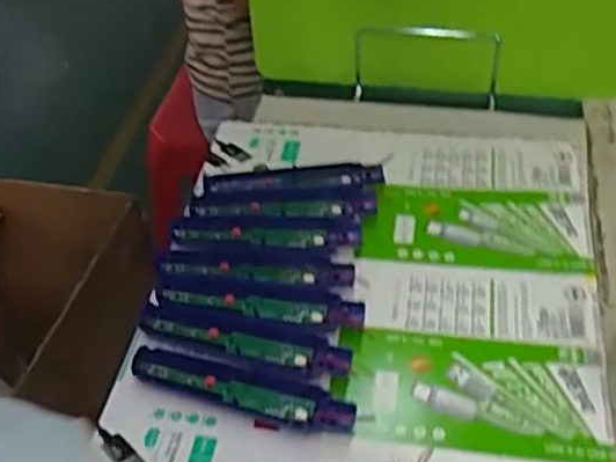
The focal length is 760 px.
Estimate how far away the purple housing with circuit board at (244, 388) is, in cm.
55.9
